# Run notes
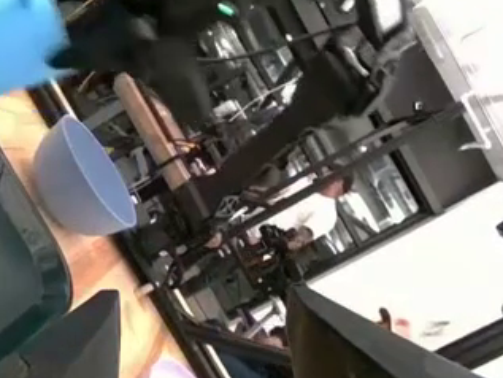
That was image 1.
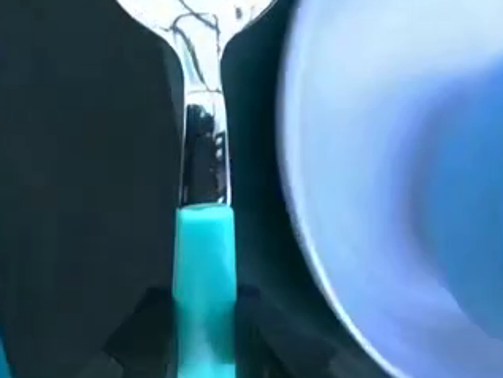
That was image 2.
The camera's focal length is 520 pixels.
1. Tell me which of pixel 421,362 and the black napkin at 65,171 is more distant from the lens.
pixel 421,362
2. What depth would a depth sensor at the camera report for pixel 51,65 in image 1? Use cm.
37.4 cm
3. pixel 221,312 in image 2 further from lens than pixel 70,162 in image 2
no
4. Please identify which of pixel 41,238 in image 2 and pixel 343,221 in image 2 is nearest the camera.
pixel 41,238 in image 2
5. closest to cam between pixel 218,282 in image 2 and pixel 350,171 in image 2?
pixel 218,282 in image 2
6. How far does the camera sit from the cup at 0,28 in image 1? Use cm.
35.2 cm
